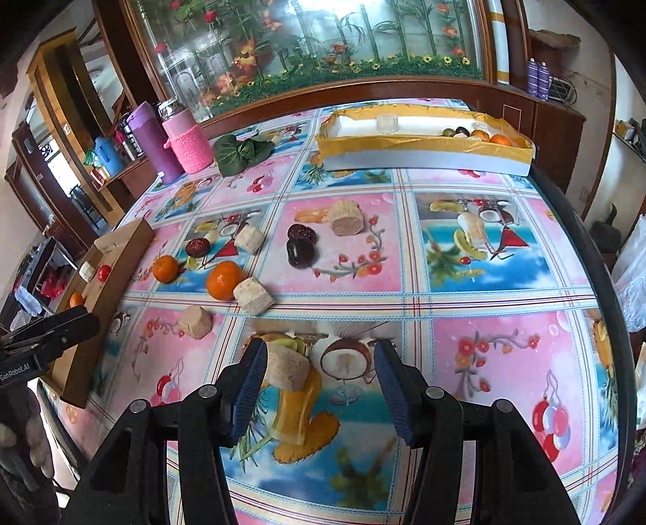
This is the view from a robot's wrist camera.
Given 400 mm, is pixel <444, 141> nearer the camera than that? (Y/N)
Answer:
Y
Given 200 mm, is pixel <339, 400> nearer the camera than that? (Y/N)
Answer:
Y
Given 120 mm, is pixel <168, 244> nearer the camera than that? (Y/N)
Answer:
N
Given 600 mm, is pixel <201, 103> nearer the camera than that? (Y/N)
Answer:
N
Given 200 mm, is pixel <207, 204> nearer the camera than that? (Y/N)
Answer:
N
Given 230 mm, is pixel <377, 121> nearer the camera than that? (Y/N)
Answer:
N
